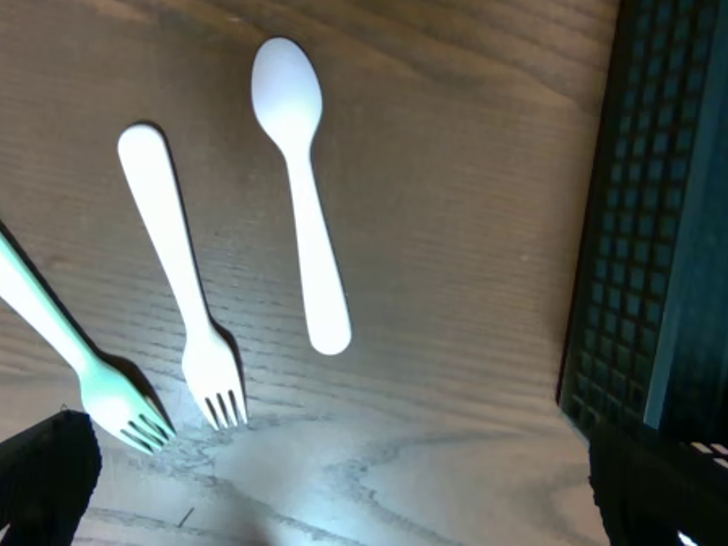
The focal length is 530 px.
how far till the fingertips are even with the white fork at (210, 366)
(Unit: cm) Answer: 15
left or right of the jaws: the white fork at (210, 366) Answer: left
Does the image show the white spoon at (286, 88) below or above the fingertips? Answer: above
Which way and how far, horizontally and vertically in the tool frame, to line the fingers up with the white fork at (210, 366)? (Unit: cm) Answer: left: 6, then down: 10
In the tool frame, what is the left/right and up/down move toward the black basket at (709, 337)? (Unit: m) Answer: right: 0.21, then down: 0.10
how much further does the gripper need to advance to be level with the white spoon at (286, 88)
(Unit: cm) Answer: 20
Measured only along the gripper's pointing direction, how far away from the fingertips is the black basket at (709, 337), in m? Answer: 0.18
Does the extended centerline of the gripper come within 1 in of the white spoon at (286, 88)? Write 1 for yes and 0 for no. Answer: 0
